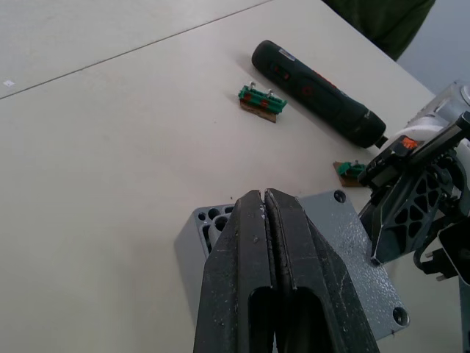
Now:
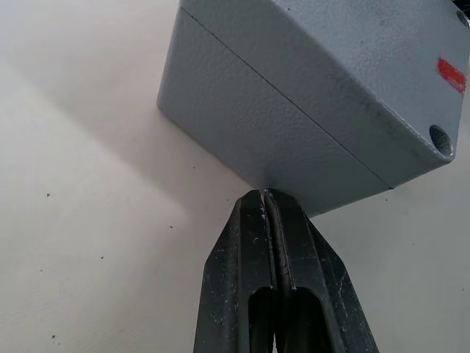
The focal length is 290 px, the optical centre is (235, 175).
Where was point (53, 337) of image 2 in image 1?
out of view
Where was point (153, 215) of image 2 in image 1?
out of view
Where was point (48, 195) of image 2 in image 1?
out of view
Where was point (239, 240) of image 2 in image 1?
on the gripper
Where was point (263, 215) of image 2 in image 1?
on the gripper
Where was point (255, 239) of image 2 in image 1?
on the gripper
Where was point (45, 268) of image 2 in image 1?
out of view
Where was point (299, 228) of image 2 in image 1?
on the gripper
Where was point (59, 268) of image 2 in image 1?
out of view
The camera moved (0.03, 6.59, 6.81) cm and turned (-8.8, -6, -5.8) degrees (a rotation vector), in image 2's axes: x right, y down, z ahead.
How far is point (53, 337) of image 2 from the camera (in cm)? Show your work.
In image 1: out of view, so can't triangulate
Depth ≈ 7.0 cm
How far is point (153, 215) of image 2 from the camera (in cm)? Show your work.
In image 1: out of view, so can't triangulate
Depth ≈ 9.1 cm
